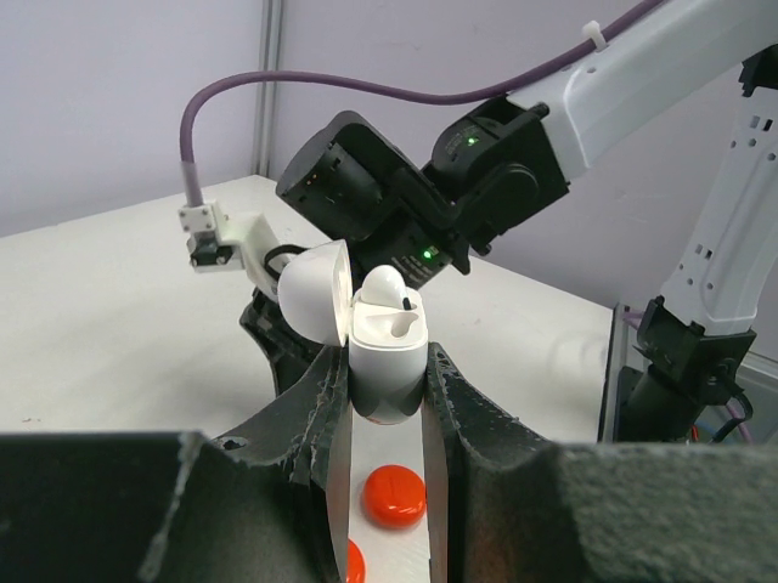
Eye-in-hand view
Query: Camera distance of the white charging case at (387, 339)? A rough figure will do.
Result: About 12 centimetres from the camera.
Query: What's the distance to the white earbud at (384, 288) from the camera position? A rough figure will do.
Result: 13 centimetres or so.
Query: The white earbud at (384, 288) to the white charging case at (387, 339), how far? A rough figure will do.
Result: That's roughly 2 centimetres.
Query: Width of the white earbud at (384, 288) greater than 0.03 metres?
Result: no
